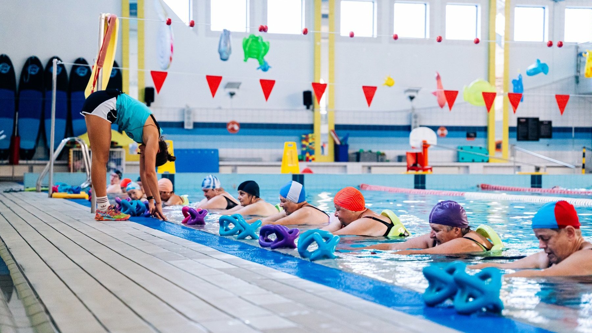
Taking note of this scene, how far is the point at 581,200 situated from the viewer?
28.7ft

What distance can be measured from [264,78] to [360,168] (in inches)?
149

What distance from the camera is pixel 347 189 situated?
4.62 metres

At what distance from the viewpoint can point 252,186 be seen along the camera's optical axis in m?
6.27

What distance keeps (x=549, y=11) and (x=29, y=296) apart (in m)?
18.6

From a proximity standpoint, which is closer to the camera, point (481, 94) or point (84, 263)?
point (84, 263)

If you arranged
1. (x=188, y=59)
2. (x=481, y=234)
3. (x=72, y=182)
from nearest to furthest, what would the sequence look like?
(x=481, y=234)
(x=72, y=182)
(x=188, y=59)

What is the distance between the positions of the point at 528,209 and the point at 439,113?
955 cm

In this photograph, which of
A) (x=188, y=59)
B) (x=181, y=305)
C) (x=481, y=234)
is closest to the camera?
(x=181, y=305)

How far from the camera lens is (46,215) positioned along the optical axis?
540cm

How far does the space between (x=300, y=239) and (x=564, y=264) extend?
1384 millimetres

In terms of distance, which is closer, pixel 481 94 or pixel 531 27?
pixel 481 94

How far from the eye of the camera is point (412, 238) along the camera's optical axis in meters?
4.38

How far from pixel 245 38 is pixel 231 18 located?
226cm

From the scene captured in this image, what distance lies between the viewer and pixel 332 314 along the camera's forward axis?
1.89 meters

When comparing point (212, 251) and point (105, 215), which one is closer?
point (212, 251)

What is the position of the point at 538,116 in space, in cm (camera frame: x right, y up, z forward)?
(736, 151, 1766)

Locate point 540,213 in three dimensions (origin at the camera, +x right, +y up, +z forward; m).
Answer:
(1.19, -0.23, 2.83)

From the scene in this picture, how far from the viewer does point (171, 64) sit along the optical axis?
16062 millimetres

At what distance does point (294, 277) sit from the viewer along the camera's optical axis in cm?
256

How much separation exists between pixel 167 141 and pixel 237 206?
7276mm

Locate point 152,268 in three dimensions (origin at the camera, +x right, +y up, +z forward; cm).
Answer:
(-67, -48, 271)

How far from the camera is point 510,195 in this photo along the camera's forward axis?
9.80 meters
